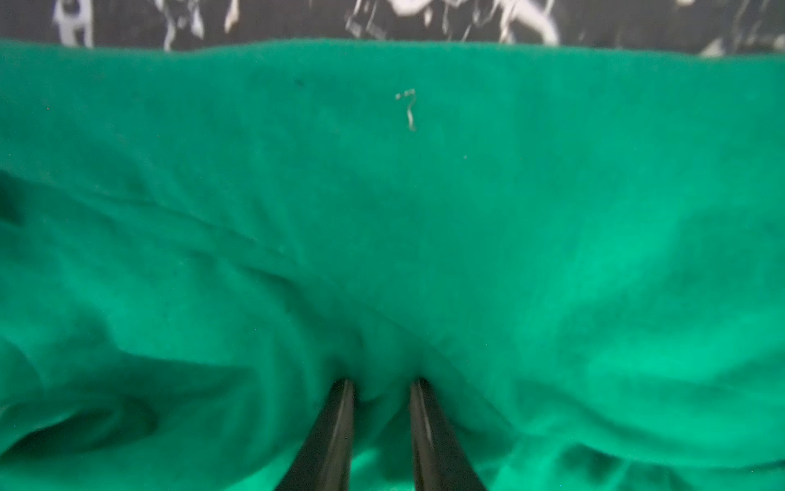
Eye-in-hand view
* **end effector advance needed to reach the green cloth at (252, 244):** 0.020 m
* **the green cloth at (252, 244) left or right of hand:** Left
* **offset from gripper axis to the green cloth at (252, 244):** 0.045 m to the left, then 0.045 m up
